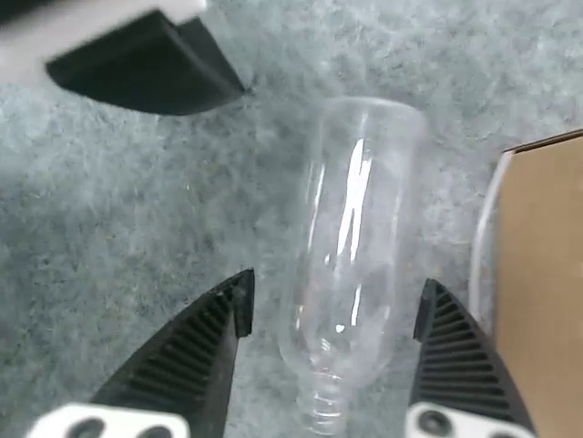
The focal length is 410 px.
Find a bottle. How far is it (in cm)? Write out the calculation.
Pixel: (341, 307)
Opposite edges: (298, 257), (399, 275)
Apparent size = sqrt((399 - 298)^2 + (275 - 257)^2) = 103 px
Physical size ≈ 4.5 cm
Distance = focal length * physical size / apparent size = 410 * 4.5 / 103 = 17.9 cm
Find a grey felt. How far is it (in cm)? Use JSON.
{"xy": [130, 210], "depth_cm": 16.1}
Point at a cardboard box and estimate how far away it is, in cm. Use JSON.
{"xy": [539, 289], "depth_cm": 16.0}
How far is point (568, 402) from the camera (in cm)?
14.0
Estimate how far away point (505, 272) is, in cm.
18.1
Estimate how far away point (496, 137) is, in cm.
18.8
